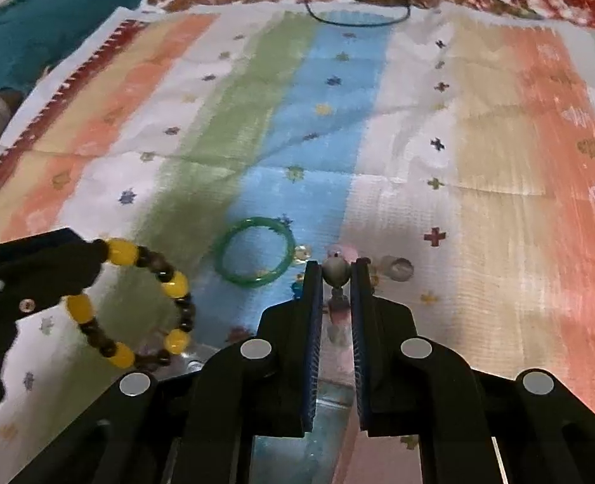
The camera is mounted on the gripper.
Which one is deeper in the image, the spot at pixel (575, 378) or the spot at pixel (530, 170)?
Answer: The spot at pixel (530, 170) lies farther out.
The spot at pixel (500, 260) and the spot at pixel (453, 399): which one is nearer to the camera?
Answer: That's the spot at pixel (453, 399).
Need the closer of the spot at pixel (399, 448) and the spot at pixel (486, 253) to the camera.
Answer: That's the spot at pixel (399, 448).
